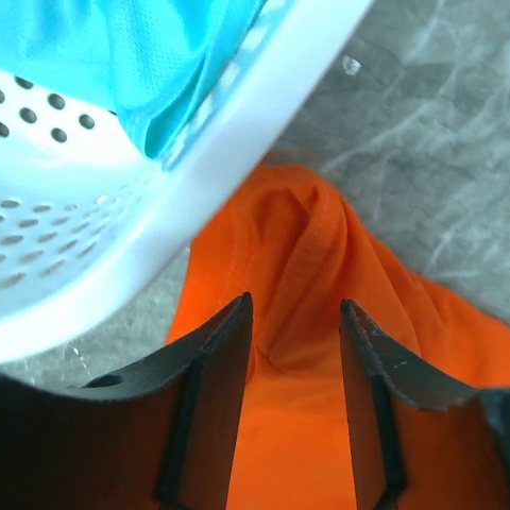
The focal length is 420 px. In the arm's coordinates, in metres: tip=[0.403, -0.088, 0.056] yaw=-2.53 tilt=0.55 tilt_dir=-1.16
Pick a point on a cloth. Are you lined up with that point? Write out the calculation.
Cloth: at (288, 241)
Spot straight below the gripper: (289, 273)
Error right in the image ≈ -0.001 m
Error up in the image ≈ 0.013 m
Image right, in the arm's axes = (cos(yaw), sin(yaw)) = (cos(-2.53), sin(-2.53)) = (-0.819, -0.574)
Image up, in the arm's axes = (-sin(yaw), cos(yaw)) = (0.574, -0.819)
Move = error right · image right + error up · image up = -0.001 · (-0.819, -0.574) + 0.013 · (0.574, -0.819) = (0.008, -0.010) m
Goal = tip + move = (0.403, -0.088) + (0.008, -0.010) = (0.411, -0.098) m
Length of the move = √(0.008² + (-0.010)²) = 0.013 m
Lined up (within 0.02 m)? 0.013 < 0.02, so yes
